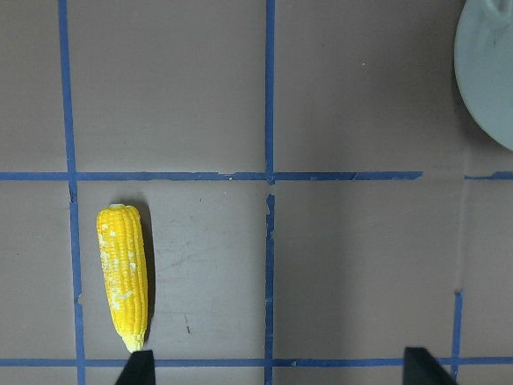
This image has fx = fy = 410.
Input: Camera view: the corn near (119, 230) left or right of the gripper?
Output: left
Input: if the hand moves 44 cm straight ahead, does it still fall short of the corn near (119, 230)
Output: no
